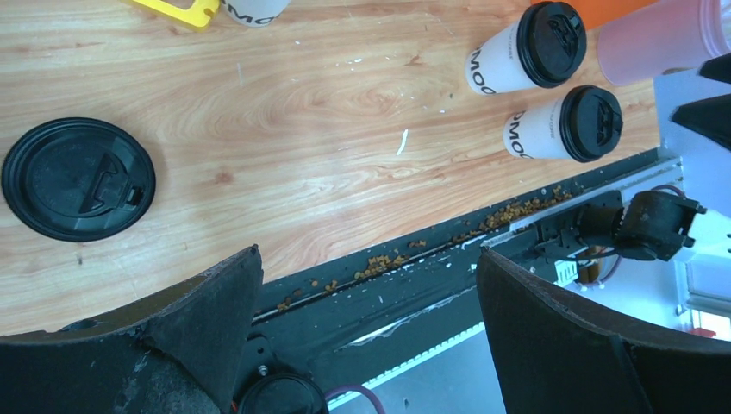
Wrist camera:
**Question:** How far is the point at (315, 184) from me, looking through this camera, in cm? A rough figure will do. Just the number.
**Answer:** 41

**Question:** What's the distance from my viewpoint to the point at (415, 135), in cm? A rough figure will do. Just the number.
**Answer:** 46

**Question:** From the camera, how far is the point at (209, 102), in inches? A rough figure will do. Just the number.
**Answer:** 14

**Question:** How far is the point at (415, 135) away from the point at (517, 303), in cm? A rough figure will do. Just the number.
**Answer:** 37

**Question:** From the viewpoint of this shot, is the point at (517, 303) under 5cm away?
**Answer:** no

